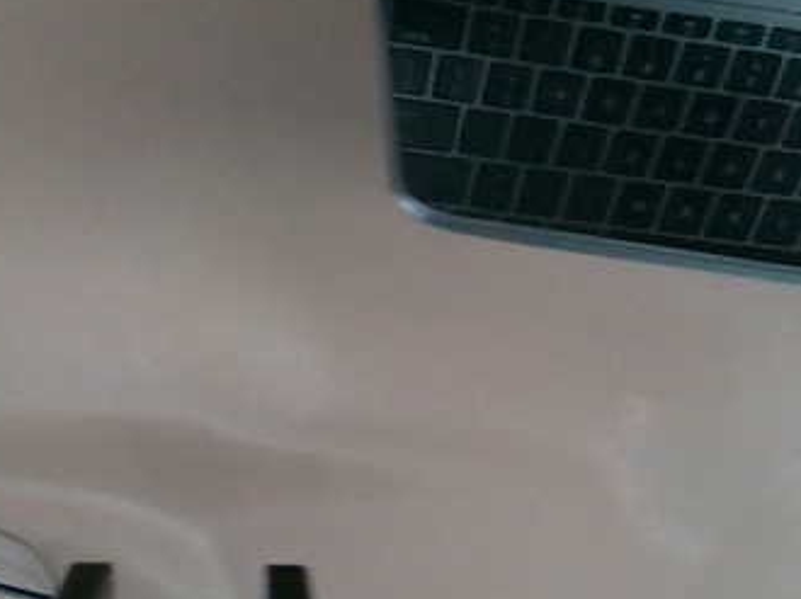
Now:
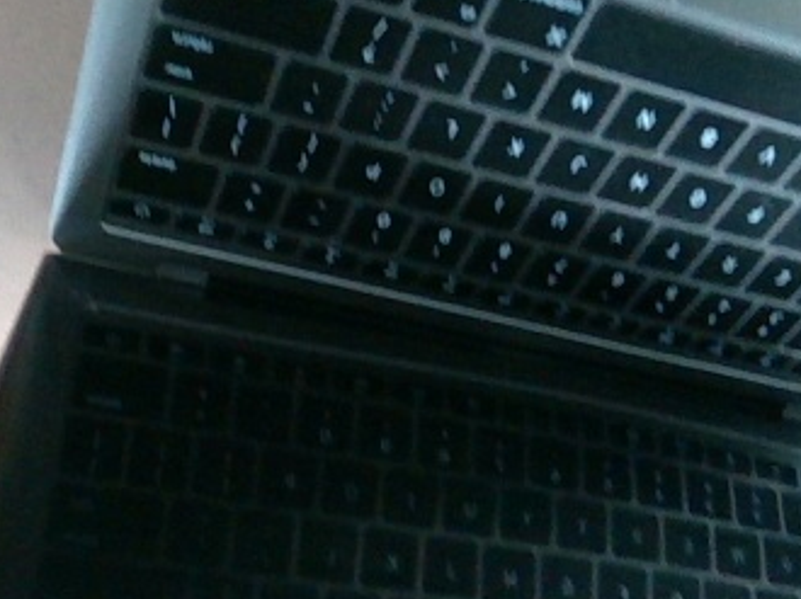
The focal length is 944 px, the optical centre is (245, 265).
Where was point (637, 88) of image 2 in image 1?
out of view
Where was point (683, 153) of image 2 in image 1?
out of view
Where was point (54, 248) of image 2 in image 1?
out of view
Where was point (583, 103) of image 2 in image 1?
out of view
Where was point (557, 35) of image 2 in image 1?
out of view
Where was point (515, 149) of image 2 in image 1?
out of view
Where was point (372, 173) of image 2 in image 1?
out of view
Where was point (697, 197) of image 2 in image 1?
out of view
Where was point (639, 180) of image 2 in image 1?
out of view
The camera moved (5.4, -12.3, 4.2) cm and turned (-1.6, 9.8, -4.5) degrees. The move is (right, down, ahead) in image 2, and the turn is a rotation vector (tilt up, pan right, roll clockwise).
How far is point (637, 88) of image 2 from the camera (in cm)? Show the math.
In image 1: out of view, so can't triangulate
Estimated depth ≈ 23.8 cm
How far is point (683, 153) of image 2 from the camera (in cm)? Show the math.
In image 1: out of view, so can't triangulate
Estimated depth ≈ 25.1 cm
